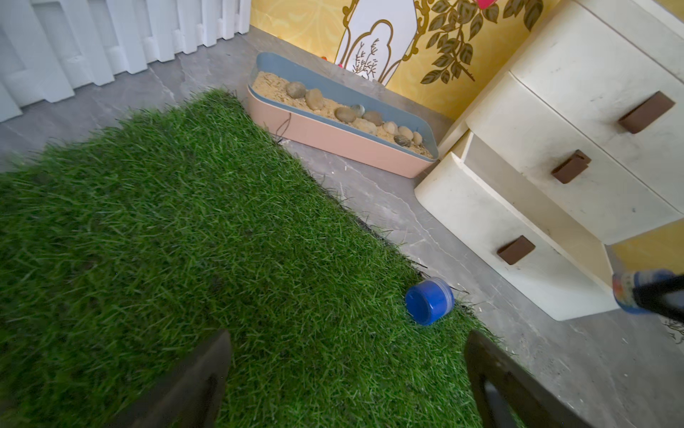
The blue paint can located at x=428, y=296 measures 4.4 cm across.
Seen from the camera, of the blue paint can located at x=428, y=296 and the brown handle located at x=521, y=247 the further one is the brown handle.
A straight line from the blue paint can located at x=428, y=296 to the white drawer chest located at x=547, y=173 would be 25.9 cm long.
